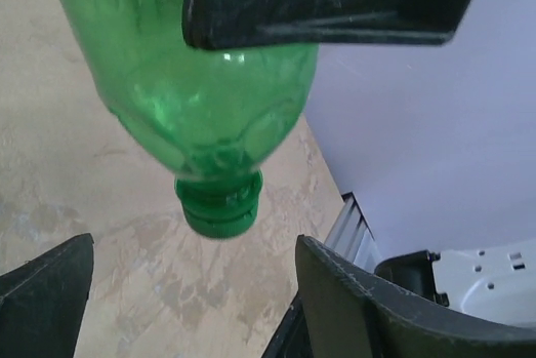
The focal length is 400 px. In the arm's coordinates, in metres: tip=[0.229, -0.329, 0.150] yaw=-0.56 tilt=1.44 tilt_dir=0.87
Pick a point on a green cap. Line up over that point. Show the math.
Green cap: at (220, 211)
Spot straight below the gripper: (192, 247)
Gap right in the picture ≈ -0.007 m (measured parallel to the ground, though from here the point appears right of the landing spot)
Gap up in the picture ≈ 0.005 m
Picture right, in the arm's axes = (cos(yaw), sin(yaw)) = (cos(-0.56), sin(-0.56)) = (0.847, -0.531)
Picture up, in the arm's axes = (-sin(yaw), cos(yaw)) = (0.531, 0.847)
Move = gap right × picture right + gap up × picture up = -0.007 × (0.847, -0.531) + 0.005 × (0.531, 0.847) = (-0.003, 0.008) m
Target = tip + move = (0.229, -0.329) + (-0.003, 0.008) = (0.226, -0.321) m
Distance to move = √((-0.003)² + 0.008²) = 0.009 m
Lined up before moving (within 0.02 m)? 0.009 < 0.02, so yes
